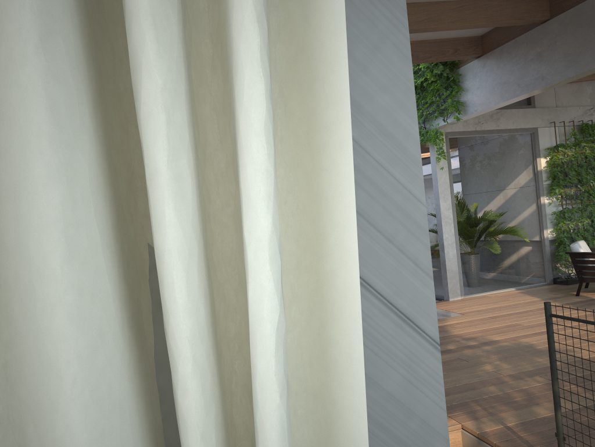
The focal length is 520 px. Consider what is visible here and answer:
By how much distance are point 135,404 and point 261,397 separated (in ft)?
0.45

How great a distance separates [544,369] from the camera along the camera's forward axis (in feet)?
14.4

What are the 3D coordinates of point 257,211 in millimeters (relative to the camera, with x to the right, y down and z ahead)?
(-43, -13, 544)

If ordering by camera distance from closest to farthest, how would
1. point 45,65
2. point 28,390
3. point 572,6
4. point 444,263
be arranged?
point 45,65 < point 28,390 < point 572,6 < point 444,263

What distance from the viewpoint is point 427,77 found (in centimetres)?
730

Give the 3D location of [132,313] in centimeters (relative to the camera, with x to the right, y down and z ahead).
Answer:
(-19, 11, 61)

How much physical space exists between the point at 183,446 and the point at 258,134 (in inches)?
13.6

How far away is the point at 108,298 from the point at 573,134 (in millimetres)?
9677

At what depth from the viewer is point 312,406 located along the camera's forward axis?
661mm

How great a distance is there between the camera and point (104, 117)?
599 millimetres

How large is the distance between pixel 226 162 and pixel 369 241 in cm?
25

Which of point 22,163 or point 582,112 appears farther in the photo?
point 582,112

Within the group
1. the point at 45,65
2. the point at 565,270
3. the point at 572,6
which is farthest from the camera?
the point at 565,270

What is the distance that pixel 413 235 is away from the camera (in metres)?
0.79

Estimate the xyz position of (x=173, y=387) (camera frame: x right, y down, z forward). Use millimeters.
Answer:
(-137, 180, 568)

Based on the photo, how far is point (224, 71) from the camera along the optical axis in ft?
2.04

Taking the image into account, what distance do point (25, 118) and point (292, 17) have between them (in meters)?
0.34

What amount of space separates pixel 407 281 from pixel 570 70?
570 cm

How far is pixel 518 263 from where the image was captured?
8.56 meters

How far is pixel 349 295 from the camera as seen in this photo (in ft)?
1.99

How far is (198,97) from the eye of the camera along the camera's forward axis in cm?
63

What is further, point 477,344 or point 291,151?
point 477,344

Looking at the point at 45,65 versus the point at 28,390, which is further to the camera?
the point at 28,390
